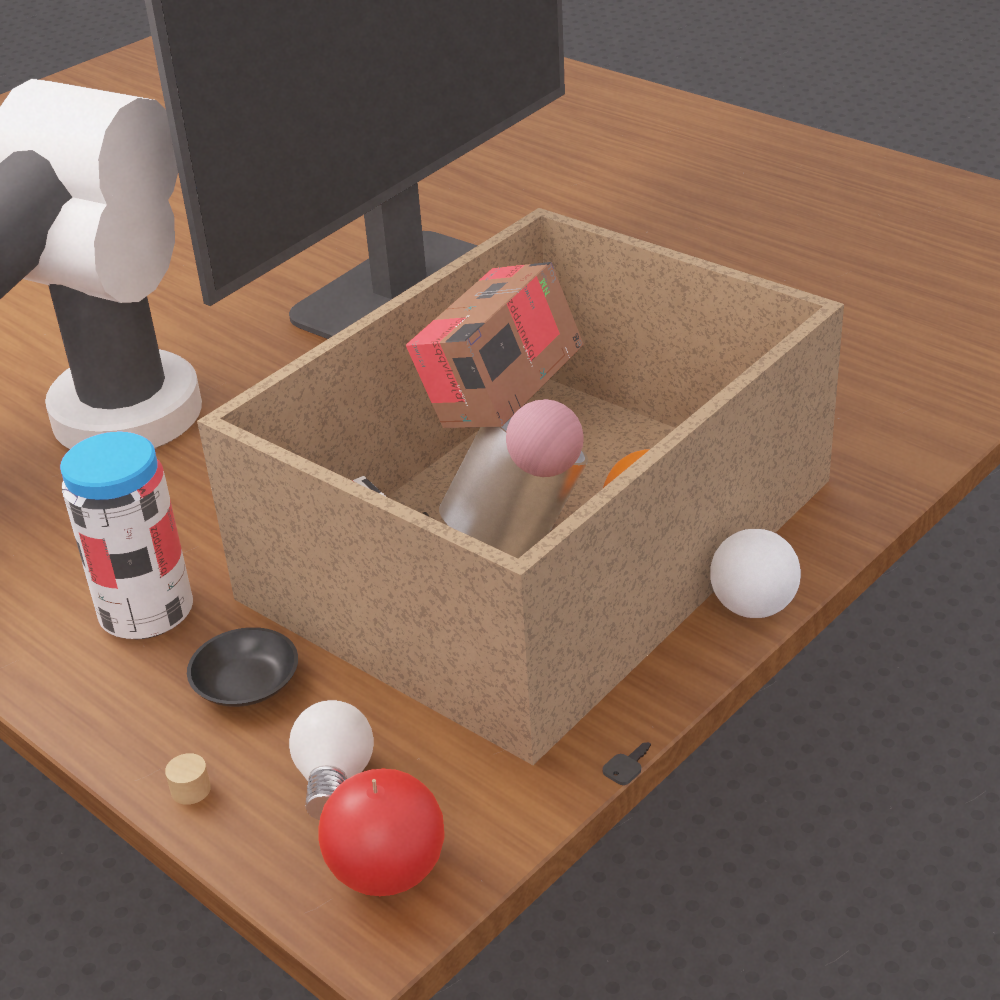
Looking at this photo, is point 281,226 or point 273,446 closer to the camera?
point 273,446

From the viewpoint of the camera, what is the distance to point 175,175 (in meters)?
1.349

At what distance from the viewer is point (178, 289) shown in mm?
1650

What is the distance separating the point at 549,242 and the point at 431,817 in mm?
586

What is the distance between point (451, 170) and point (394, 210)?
317 millimetres

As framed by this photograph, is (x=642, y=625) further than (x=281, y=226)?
No

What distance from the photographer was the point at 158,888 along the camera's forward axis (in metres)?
1.859

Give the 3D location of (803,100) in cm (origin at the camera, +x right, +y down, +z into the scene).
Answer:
(68.2, -89.8, 355.1)

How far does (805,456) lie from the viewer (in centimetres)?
126.5

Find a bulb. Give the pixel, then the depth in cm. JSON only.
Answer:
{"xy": [329, 749], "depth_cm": 104.3}

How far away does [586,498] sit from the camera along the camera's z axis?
1.317 meters

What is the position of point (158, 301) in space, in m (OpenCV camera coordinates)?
(-0.353, -0.205, 1.632)

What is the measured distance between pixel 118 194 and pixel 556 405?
16.65 inches

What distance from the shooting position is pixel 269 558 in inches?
46.25

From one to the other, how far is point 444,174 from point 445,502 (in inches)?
28.04

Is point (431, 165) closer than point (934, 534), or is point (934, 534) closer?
point (431, 165)

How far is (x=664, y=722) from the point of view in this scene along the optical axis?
43.69 inches

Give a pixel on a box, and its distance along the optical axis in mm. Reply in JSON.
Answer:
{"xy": [495, 346], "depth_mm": 1174}

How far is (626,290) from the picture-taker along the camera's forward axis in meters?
1.346
